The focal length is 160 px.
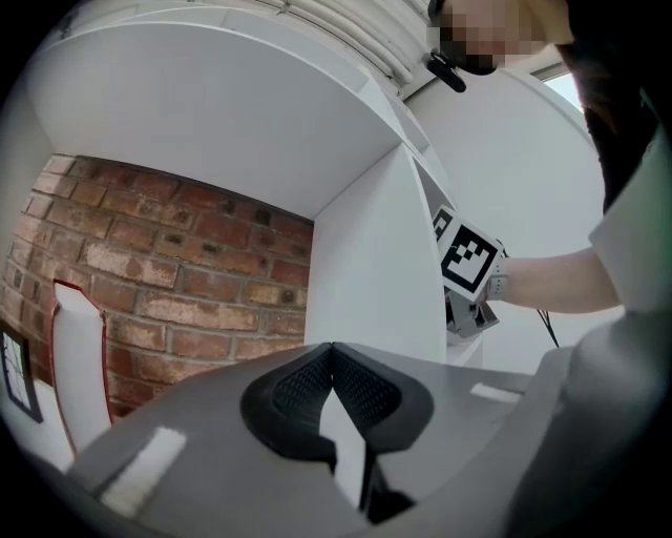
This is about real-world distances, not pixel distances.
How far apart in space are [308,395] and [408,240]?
0.144 meters

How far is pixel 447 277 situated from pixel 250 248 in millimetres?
352

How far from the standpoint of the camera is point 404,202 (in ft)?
0.489

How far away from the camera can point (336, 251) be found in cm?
23.7

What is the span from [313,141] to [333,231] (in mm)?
137

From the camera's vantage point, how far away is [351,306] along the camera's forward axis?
0.185 metres

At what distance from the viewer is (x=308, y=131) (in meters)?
0.159

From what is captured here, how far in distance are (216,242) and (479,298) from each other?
433 millimetres

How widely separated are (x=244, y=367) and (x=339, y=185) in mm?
266

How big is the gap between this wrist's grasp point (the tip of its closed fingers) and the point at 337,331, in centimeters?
9.0

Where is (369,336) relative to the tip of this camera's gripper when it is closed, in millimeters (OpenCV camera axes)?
(28, 19, 42)

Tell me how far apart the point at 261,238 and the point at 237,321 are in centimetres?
18.7

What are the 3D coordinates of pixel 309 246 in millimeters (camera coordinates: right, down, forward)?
(-67, -53, 416)

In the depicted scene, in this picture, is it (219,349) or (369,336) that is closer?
(369,336)

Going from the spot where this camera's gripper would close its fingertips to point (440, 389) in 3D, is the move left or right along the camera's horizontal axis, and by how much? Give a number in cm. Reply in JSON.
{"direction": "right", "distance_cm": 3.3}

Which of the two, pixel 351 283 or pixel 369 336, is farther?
pixel 351 283

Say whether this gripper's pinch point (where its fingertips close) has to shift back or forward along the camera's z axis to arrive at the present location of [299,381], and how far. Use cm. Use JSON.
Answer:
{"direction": "back", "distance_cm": 4.1}

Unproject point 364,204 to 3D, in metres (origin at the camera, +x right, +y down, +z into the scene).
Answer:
(0.041, -0.083, 0.203)

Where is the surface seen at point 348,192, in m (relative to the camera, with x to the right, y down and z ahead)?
(0.022, -0.120, 0.244)

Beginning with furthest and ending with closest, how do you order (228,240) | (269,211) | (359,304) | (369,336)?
(269,211)
(228,240)
(359,304)
(369,336)

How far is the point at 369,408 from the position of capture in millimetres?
66

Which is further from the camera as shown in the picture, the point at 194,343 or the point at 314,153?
the point at 194,343

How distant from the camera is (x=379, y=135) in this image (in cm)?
15.7

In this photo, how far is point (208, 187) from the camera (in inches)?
11.08

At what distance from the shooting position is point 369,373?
0.227ft

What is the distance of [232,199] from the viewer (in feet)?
1.030

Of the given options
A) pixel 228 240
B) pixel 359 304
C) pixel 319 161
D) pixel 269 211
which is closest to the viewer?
pixel 359 304
